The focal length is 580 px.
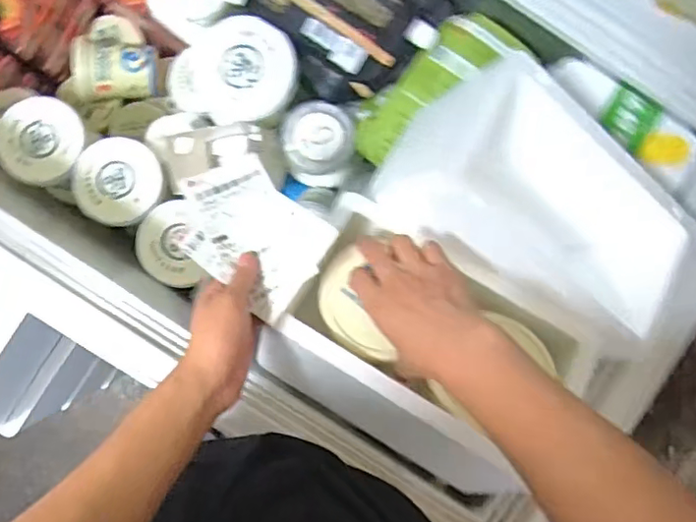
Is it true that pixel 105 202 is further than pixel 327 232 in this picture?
Yes

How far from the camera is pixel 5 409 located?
0.735m

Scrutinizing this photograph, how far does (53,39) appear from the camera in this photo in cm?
98.8

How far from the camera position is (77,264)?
616 millimetres

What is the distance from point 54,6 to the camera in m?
0.935

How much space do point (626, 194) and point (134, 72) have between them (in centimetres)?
79.6

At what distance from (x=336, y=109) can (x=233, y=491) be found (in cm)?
47.6

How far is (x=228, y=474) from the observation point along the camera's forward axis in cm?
46.6

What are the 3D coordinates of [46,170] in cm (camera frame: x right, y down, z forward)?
(-43.0, -12.9, 79.8)

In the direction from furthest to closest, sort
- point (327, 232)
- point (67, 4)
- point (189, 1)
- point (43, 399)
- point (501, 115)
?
point (67, 4) → point (43, 399) → point (189, 1) → point (501, 115) → point (327, 232)

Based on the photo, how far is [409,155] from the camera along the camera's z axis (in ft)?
2.123

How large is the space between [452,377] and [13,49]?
890 millimetres

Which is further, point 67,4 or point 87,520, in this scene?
point 67,4

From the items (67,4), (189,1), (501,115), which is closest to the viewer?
(501,115)

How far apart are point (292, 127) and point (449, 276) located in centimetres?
34.8

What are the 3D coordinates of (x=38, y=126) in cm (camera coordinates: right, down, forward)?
(-43.7, -19.1, 78.9)

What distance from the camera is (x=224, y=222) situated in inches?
20.20

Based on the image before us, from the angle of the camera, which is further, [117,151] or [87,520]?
[117,151]

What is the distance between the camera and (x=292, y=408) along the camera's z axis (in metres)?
0.640

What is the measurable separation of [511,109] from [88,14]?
82.3 centimetres

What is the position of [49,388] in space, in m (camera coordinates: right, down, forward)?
(-0.419, 0.180, 0.784)

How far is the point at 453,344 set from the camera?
428 mm

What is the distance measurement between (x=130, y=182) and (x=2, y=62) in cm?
34.0
